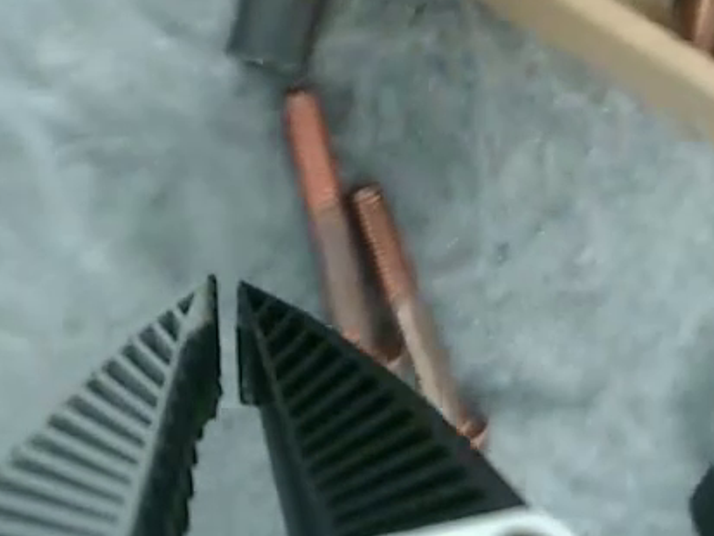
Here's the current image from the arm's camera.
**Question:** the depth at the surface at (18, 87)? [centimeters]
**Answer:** Depth: 15.8 centimeters.

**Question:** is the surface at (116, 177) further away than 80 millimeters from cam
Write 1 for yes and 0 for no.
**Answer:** 1

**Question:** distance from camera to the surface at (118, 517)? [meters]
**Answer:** The camera is 0.082 meters from the surface at (118, 517).

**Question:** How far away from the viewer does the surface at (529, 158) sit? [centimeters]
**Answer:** 18.4 centimeters.

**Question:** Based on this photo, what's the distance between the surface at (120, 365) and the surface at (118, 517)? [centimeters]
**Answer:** Close to 2.7 centimeters.

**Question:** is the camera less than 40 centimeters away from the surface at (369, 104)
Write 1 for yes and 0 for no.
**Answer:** 1

